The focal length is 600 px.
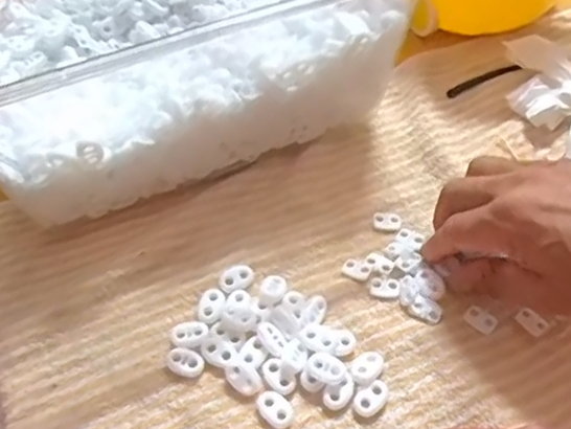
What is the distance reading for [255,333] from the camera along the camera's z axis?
360 mm

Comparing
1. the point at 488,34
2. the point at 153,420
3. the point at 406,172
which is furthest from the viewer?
the point at 488,34

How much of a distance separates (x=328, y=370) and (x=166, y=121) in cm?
17.4

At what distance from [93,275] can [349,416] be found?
17.9cm

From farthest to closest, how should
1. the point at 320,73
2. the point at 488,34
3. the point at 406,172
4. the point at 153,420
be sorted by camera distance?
1. the point at 488,34
2. the point at 406,172
3. the point at 320,73
4. the point at 153,420

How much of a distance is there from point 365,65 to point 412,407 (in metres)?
0.213

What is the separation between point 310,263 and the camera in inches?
15.43

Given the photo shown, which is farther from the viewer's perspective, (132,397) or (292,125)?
(292,125)

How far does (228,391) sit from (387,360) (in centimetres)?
9.4

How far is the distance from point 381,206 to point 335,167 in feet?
0.155

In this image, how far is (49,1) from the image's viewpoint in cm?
47.6

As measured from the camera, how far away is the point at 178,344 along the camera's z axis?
1.168 feet

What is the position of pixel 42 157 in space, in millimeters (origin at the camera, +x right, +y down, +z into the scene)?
(-138, -32, 342)

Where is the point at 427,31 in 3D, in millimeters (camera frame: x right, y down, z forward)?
(122, -158, 520)

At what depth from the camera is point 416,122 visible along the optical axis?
0.457m

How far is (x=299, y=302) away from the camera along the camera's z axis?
0.369 m

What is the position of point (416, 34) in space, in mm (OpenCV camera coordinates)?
(114, -157, 525)

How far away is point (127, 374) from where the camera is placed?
0.350 meters

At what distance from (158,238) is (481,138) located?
9.80 inches

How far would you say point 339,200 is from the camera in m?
0.421

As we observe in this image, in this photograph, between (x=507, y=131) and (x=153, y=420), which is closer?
(x=153, y=420)

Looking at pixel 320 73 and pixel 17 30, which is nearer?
pixel 320 73

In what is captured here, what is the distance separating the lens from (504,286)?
342 mm
